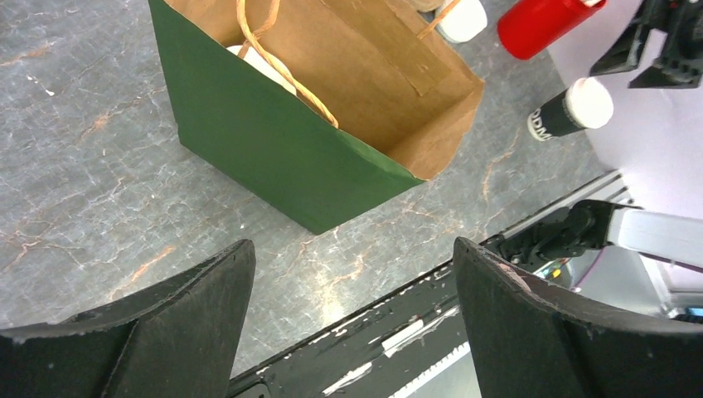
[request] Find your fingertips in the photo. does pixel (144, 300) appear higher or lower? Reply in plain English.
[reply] In the photo, pixel (144, 300) appears lower than the fingertips.
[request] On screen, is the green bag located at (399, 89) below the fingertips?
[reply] No.
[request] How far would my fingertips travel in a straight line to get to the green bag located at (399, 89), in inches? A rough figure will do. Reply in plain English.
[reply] 9 inches.
